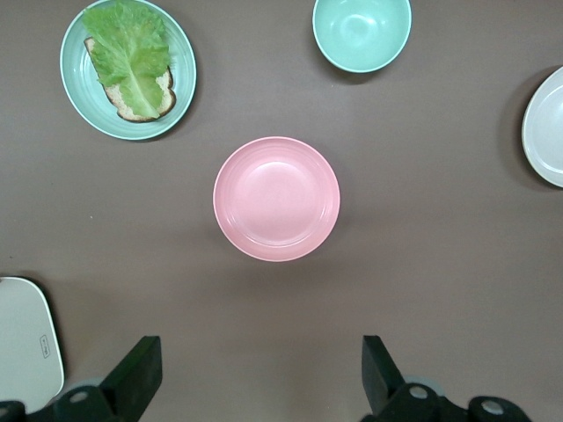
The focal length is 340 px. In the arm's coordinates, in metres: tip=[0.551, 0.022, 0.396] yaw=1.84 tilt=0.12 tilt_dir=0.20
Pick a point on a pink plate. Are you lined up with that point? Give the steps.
Pink plate: at (276, 193)
Where the gripper would land: (279, 201)
Offset right in the picture ≈ -0.005 m
Offset up in the picture ≈ 0.013 m
Picture right, in the arm's axes = (cos(yaw), sin(yaw)) = (cos(1.84), sin(1.84)) = (-0.266, 0.964)
Picture up, in the arm's axes = (-sin(yaw), cos(yaw)) = (-0.964, -0.266)
Move = offset right × picture right + offset up × picture up = -0.005 × (-0.266, 0.964) + 0.013 × (-0.964, -0.266) = (-0.011, -0.008) m
Target = tip + move = (0.551, 0.022) + (-0.011, -0.008) = (0.540, 0.014) m
Length of the move = √((-0.011)² + (-0.008)²) = 0.014 m
Lined up (within 0.02 m)? 0.014 < 0.02, so yes
